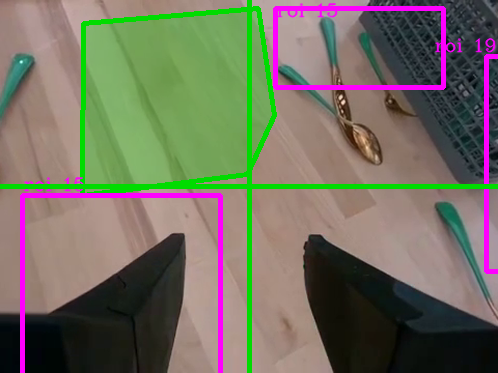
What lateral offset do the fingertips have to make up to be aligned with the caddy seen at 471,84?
28.0 centimetres to the right.
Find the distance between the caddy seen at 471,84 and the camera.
37.4 centimetres.
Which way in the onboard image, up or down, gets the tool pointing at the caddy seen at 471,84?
Up.
